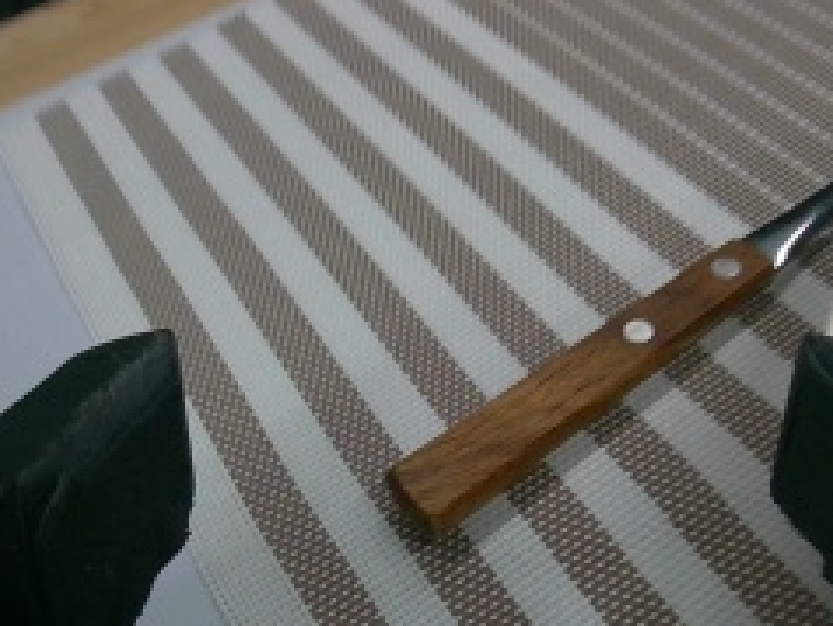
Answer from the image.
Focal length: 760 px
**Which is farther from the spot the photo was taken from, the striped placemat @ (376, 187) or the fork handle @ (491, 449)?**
the striped placemat

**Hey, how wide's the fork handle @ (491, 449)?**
about 1.5 cm

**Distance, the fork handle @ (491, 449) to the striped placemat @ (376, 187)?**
about 9.7 cm

